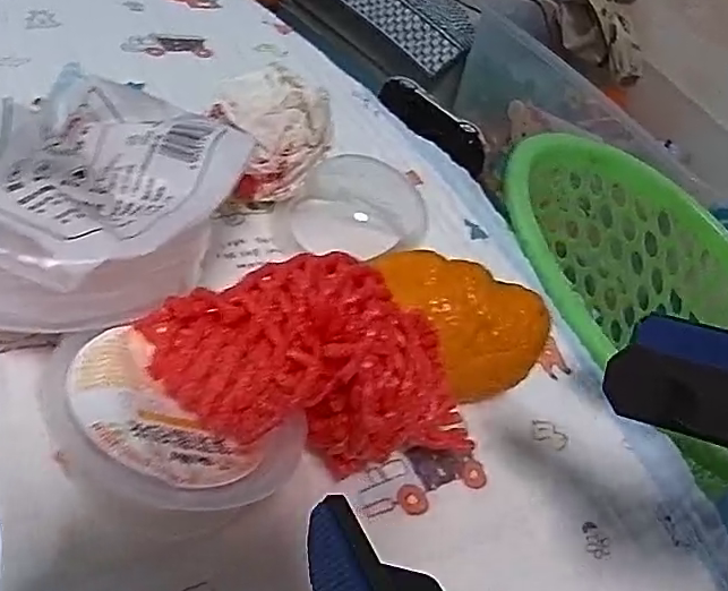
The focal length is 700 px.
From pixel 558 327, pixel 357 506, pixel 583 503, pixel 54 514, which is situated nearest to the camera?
pixel 54 514

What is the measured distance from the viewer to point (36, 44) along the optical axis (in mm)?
339

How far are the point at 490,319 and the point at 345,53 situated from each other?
1.070m

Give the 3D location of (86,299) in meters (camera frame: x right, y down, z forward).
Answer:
(-0.074, 0.001, 0.177)

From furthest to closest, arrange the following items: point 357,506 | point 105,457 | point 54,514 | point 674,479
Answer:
1. point 674,479
2. point 357,506
3. point 54,514
4. point 105,457

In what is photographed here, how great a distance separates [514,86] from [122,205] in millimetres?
817

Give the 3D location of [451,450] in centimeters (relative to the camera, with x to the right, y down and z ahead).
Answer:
(3.3, 5.3, 24.3)

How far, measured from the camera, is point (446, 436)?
0.224 metres

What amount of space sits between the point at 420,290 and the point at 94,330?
11.0 cm

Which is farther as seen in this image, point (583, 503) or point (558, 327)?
point (558, 327)

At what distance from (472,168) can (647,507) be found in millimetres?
755

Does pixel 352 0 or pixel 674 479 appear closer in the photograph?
pixel 674 479

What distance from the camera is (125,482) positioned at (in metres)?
0.149

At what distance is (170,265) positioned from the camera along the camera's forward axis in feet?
0.631

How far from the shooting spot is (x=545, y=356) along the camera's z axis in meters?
0.303

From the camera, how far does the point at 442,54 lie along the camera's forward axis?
3.413ft

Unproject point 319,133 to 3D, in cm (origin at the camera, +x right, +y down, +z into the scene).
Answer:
(-1.6, -6.5, 27.7)

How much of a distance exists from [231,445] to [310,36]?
3.840 ft

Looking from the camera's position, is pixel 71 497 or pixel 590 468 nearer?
pixel 71 497

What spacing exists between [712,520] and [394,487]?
16.8cm

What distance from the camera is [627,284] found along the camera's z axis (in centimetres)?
54.9

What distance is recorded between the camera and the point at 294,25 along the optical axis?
1235 mm

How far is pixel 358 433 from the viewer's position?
19.2cm
